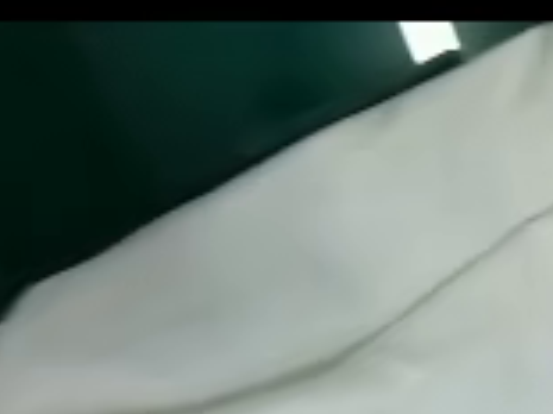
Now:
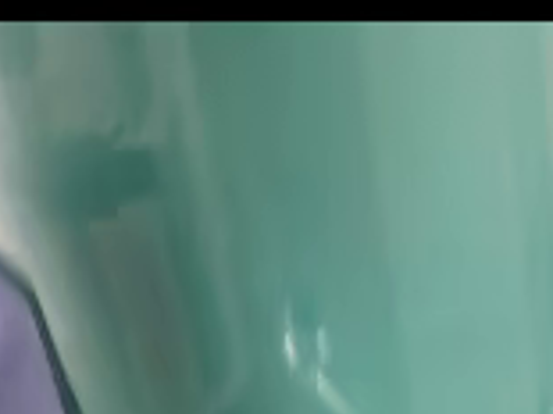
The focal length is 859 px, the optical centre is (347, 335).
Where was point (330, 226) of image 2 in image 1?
out of view
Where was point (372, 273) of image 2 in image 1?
out of view
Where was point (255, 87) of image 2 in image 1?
out of view
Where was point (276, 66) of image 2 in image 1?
out of view
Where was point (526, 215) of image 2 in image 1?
out of view
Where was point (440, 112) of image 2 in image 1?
out of view
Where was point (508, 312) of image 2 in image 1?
out of view
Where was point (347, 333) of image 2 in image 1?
out of view
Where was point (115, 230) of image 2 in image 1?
out of view
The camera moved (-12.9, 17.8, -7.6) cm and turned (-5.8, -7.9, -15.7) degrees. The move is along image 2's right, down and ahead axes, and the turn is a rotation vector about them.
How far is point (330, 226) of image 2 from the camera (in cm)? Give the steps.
Match in image 1: out of view, so can't triangulate
Depth ≈ 37.8 cm
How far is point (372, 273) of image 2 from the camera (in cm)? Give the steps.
Match in image 1: out of view, so can't triangulate
Depth ≈ 39.3 cm
